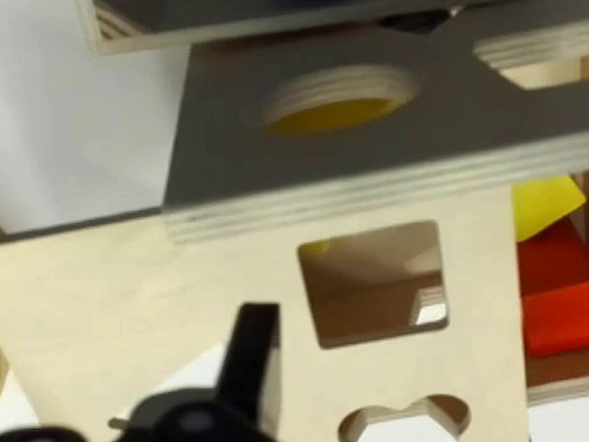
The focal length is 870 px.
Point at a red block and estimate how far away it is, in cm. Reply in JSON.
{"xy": [563, 296], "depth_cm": 30.4}
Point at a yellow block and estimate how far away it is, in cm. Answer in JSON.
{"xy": [547, 198], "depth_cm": 31.6}
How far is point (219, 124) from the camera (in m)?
0.221
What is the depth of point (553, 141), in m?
0.188
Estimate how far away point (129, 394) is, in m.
0.232
